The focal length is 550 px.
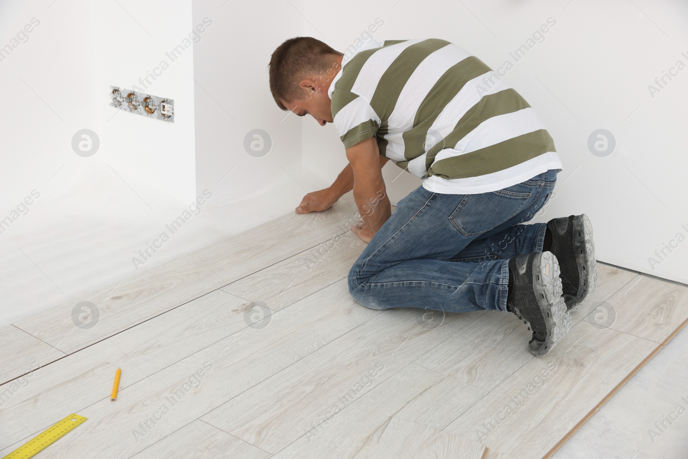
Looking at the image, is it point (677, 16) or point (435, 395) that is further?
point (677, 16)

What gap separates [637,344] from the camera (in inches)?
48.5

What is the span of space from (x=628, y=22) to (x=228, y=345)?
1245 millimetres

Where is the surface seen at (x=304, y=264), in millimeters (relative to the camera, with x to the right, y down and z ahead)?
(-110, 99, 1551)

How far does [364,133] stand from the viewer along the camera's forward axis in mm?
1266

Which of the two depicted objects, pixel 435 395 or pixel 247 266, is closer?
pixel 435 395

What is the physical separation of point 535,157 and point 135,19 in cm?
132

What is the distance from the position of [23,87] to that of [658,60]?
179 cm

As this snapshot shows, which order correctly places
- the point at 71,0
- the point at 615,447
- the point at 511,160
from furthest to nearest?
the point at 71,0, the point at 511,160, the point at 615,447

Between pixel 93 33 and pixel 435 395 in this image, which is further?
pixel 93 33

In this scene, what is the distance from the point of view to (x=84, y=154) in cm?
194

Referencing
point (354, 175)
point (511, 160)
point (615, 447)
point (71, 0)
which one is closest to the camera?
point (615, 447)

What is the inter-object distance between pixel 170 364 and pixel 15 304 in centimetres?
49

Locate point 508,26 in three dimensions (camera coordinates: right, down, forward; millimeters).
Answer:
(463, -574, 1566)

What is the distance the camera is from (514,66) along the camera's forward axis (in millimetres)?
1590

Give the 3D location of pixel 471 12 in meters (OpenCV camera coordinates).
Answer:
(0.37, -0.63, 1.62)

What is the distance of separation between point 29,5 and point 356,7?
100 cm

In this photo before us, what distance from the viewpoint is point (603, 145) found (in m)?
1.51

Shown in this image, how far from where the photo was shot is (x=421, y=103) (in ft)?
4.03

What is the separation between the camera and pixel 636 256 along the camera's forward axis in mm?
1544

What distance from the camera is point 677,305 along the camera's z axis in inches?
54.9

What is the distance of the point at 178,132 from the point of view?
1788mm

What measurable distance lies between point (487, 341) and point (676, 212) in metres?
0.66
